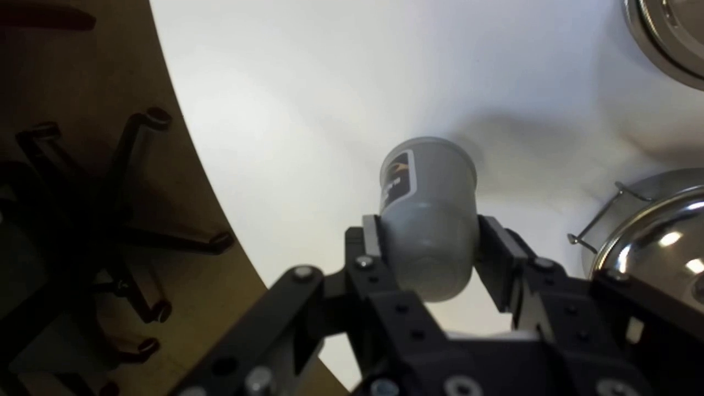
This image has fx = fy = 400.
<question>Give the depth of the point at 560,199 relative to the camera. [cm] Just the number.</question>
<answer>22.2</answer>
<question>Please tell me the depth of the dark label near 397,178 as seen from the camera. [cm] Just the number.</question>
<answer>17.2</answer>
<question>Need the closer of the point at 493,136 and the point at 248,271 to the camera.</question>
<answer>point at 493,136</answer>
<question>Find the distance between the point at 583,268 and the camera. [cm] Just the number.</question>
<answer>23.3</answer>
